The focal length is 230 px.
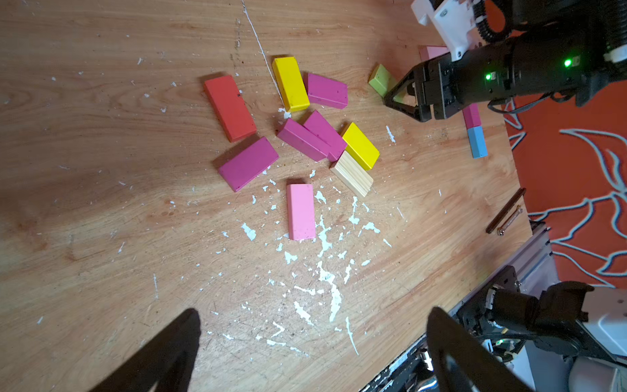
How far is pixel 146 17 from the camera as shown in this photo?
217mm

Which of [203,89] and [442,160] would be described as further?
[442,160]

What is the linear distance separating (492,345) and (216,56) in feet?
2.038

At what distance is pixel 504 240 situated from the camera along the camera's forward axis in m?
0.478

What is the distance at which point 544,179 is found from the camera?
0.554 meters

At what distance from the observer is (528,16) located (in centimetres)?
20.5

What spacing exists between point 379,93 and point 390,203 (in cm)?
16.0

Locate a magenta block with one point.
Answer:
(471,113)

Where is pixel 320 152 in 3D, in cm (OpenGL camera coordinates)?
(0.9, 4.8, -26.7)

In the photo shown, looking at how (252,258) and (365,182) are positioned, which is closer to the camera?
(252,258)

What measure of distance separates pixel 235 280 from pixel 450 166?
400 millimetres

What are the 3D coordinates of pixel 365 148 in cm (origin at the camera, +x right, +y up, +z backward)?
(7.1, 6.1, -30.9)

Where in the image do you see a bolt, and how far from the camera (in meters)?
(504, 213), 0.477 meters

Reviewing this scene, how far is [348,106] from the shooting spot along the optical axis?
1.047 feet

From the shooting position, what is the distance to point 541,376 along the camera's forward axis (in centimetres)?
50.8

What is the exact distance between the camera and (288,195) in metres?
0.263

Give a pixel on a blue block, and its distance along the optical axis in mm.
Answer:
(476, 142), 439 mm

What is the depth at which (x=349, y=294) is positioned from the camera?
0.976ft

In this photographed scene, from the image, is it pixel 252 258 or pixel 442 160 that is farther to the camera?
pixel 442 160

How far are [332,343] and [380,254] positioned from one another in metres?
0.125
